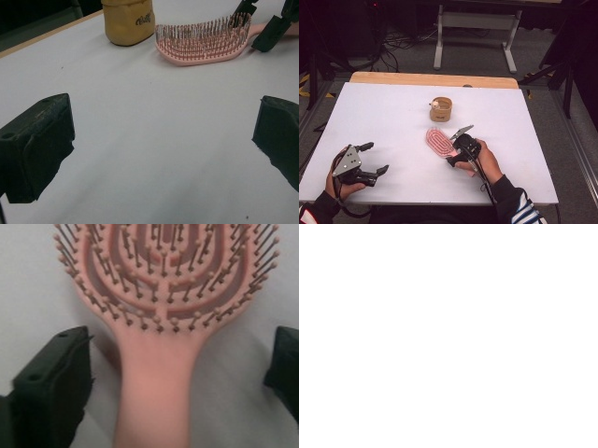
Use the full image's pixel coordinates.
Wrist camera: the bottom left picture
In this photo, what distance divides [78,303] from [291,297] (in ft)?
0.27

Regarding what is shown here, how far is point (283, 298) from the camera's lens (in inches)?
4.33

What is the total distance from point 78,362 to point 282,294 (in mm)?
82

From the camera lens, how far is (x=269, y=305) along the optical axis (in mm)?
110

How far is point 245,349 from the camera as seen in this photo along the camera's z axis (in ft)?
0.35

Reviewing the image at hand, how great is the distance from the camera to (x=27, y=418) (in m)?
0.06

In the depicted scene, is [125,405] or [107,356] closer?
[125,405]

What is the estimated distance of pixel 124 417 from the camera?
8.2cm

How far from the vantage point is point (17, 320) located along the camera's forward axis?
0.366 ft

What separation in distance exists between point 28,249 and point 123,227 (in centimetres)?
4.6

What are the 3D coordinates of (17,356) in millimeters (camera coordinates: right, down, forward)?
(-49, 8, 109)

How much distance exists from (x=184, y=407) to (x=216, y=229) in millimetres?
58

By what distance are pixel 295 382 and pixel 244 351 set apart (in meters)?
0.03

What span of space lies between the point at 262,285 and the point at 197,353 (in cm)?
4.6

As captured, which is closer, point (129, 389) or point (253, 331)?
point (129, 389)

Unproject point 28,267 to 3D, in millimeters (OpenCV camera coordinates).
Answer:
(-49, -27, 115)

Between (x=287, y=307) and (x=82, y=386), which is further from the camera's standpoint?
(x=287, y=307)

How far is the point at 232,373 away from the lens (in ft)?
0.35

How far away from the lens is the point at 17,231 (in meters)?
0.12

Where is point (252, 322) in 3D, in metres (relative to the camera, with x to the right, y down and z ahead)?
(0.040, -0.005, 0.109)

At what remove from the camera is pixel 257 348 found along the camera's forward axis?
0.11 m
